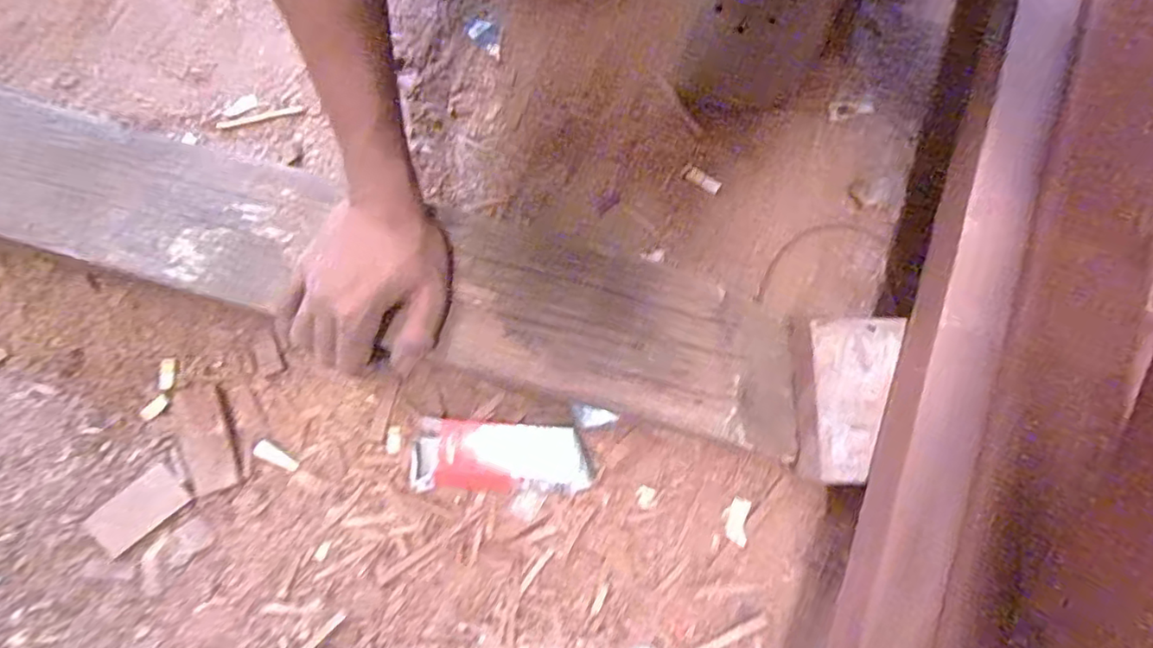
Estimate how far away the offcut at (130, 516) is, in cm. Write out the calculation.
Opposite edges: (96, 543), (182, 475)
Physical size ≈ 8.4 cm
Size in pixels = √((182 − 96)² + (543 − 475)²) = 110 px
Focal length ≈ 600 px
Depth = focal length × physical size / size in pixels = 600 × 8.4 / 110 = 45.8 cm
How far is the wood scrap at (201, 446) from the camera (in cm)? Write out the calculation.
Opposite edges: (189, 385), (219, 491)
Physical size ≈ 8.8 cm
Size in pixels = √((219 − 189)² + (491 − 385)²) = 110 px
Depth = focal length × physical size / size in pixels = 600 × 8.8 / 110 = 48.0 cm
